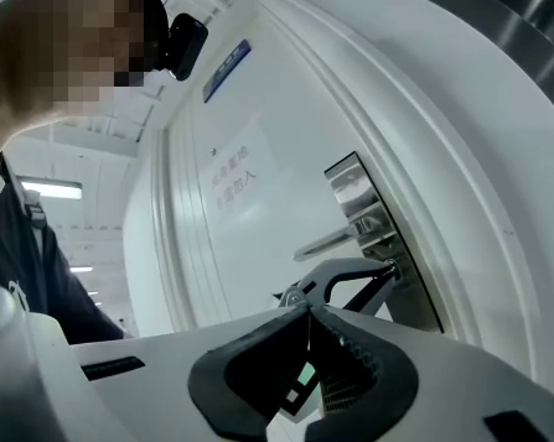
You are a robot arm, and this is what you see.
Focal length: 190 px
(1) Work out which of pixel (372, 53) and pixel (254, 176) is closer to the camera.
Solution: Pixel (372, 53)
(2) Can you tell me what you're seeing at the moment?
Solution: I see my dark gripper jaws in front of a white door with a metal lever handle, with a person in dark clothing at the left and ceiling lights behind.
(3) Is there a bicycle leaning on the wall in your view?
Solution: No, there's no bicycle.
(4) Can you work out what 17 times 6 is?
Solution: 17 times 6 is 102.
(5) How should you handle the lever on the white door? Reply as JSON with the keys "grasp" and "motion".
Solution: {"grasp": "close the jaws gently around the lever, towards its free end", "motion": "turn it slowly about its pivot, easing off if it resists"}
